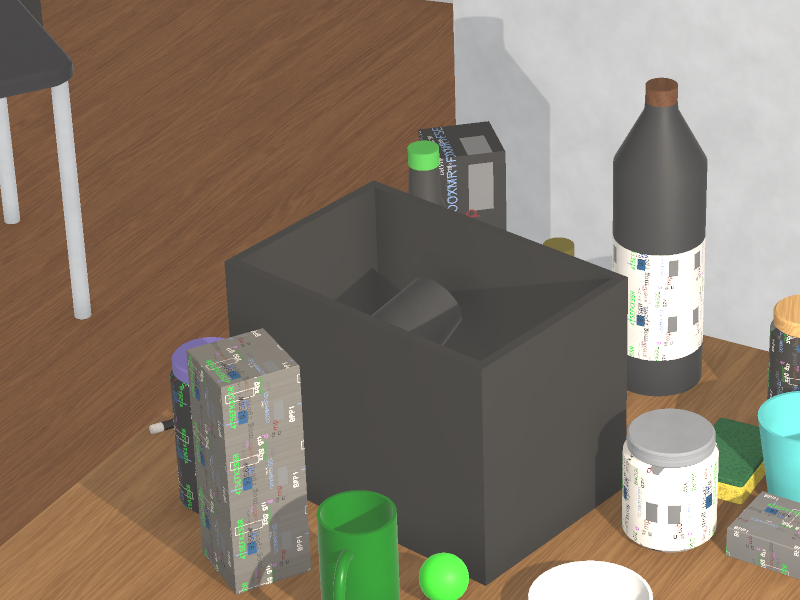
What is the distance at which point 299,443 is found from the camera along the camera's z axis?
2363mm

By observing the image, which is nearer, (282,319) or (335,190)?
(282,319)

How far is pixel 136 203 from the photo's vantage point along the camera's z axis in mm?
4962

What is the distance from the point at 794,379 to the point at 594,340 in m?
0.227

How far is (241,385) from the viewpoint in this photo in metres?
2.307

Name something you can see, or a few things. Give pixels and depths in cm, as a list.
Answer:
- bottle [661, 244]: 258.2 cm
- ball [443, 577]: 235.8 cm

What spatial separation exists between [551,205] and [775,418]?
649 mm

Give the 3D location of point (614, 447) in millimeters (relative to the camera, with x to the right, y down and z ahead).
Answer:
(194, 133, 2495)

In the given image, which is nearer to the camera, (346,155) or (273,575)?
(273,575)

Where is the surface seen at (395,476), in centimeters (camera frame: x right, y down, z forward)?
(-0.4, 15.5, 242.8)

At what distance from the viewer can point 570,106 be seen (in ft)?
9.874

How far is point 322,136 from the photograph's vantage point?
517.3cm

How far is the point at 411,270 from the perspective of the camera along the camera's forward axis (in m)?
2.598

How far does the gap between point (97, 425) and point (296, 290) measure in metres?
1.945

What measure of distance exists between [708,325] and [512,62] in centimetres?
36.1

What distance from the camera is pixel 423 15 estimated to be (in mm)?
5641

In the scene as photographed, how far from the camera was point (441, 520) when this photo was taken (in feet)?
7.904

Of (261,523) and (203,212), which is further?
(203,212)
